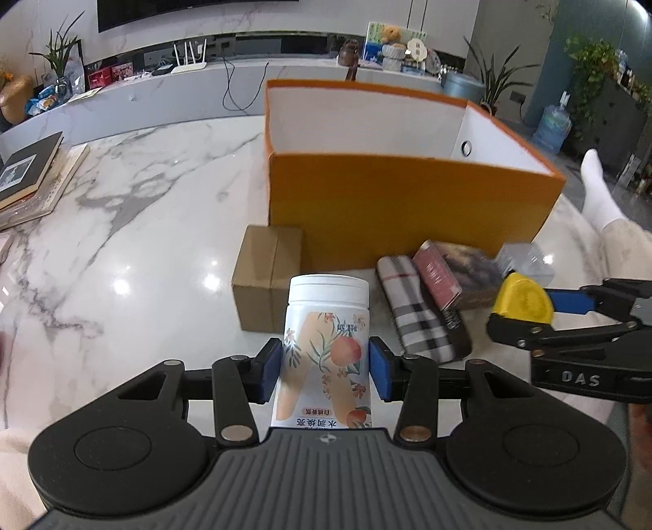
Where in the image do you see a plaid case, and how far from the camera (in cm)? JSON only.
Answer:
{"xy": [419, 317], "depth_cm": 22.4}

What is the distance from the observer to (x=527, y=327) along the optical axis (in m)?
0.154

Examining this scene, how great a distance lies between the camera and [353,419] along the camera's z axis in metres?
0.126

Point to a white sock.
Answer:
(598, 195)

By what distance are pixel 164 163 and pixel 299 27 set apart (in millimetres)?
1612

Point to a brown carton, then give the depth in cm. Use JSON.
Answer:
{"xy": [265, 280], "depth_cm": 18.8}

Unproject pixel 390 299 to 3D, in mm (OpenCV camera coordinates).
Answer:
(50, 21, 238)

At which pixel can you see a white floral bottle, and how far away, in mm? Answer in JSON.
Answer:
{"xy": [326, 342], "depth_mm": 133}

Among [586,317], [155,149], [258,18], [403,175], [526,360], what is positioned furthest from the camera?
[258,18]

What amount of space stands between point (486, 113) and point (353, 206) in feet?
0.952

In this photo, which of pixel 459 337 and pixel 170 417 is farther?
pixel 459 337

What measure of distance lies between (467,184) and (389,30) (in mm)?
1832

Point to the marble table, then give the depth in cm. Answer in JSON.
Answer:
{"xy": [142, 245], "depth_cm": 27.5}

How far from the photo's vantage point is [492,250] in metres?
0.297

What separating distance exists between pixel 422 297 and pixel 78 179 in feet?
1.725

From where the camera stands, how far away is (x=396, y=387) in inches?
3.91

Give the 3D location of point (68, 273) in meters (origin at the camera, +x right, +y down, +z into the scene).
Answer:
(-0.277, 0.001, 0.238)

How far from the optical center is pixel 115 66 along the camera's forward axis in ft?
4.024

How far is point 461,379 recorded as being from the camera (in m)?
0.090

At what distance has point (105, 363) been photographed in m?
0.188

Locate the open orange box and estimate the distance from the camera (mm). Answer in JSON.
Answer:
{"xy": [406, 203], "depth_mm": 226}

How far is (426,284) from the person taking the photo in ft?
0.807

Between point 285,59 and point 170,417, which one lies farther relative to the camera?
point 285,59
